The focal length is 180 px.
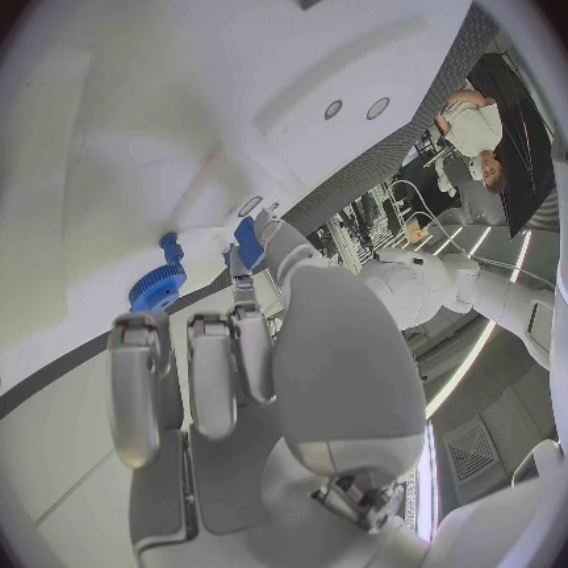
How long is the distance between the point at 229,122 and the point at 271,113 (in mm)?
23

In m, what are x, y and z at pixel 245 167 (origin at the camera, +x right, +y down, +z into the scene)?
(-0.024, -0.060, 0.104)

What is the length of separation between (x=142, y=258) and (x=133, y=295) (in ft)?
0.143

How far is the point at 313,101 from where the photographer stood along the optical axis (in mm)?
79

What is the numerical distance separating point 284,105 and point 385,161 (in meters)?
0.352

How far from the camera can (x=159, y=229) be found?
9.9 cm

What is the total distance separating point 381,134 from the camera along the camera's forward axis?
0.163 meters

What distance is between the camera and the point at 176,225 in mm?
109

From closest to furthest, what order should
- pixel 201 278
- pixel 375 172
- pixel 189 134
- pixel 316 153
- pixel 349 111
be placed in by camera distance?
pixel 189 134
pixel 349 111
pixel 316 153
pixel 201 278
pixel 375 172

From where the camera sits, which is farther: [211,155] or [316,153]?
[316,153]

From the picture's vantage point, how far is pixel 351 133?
0.426 ft

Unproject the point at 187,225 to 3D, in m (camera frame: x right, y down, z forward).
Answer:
(-0.071, -0.035, 0.118)

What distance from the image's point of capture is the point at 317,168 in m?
0.167

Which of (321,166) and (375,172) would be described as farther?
(375,172)

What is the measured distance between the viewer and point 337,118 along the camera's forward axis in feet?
0.336

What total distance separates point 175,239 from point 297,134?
103 millimetres

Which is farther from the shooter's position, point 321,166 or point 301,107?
point 321,166

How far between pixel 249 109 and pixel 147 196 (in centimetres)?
6.0

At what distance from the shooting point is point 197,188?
0.304 feet

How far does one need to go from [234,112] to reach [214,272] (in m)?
0.247

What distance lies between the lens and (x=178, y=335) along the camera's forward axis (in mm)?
897

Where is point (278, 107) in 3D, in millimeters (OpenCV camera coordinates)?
(-3, -72, 74)

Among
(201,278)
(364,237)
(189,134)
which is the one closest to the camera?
(189,134)
